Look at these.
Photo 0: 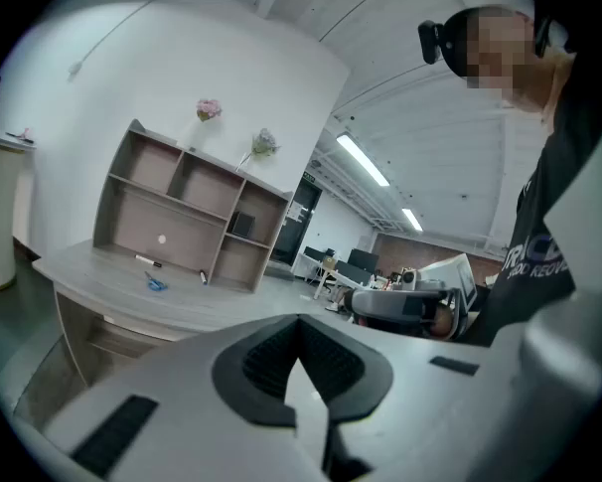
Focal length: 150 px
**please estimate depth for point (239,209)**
29.6in

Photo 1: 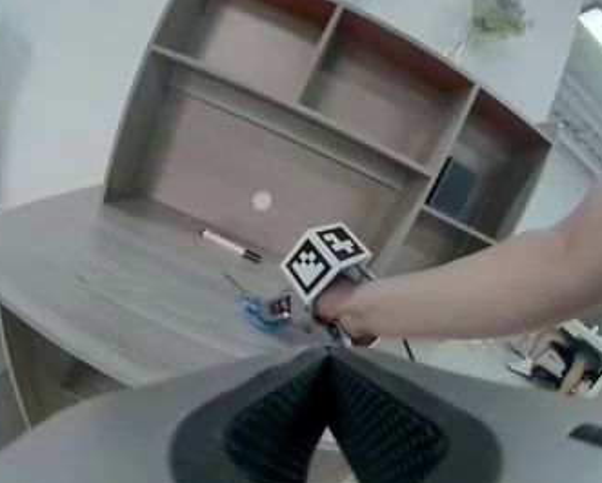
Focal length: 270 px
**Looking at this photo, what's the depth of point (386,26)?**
15.3in

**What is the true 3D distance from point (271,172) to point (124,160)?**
12.3in

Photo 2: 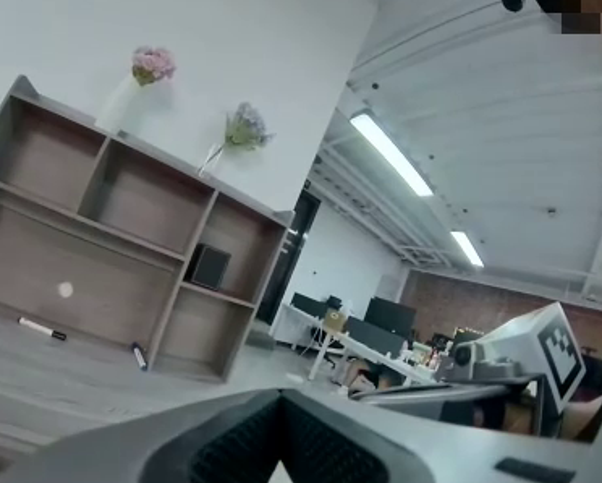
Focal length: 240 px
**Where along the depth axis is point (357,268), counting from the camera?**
179.8in

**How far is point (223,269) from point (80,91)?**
27.5in

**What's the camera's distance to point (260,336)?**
129.9in

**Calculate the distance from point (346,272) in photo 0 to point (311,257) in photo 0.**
50.6in

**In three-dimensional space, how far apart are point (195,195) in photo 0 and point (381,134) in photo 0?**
92.0in

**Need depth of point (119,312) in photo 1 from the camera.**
12.3in

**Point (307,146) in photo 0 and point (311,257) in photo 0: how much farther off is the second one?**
111.8in

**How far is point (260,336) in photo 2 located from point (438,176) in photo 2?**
122.9in

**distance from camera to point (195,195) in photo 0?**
24.9in

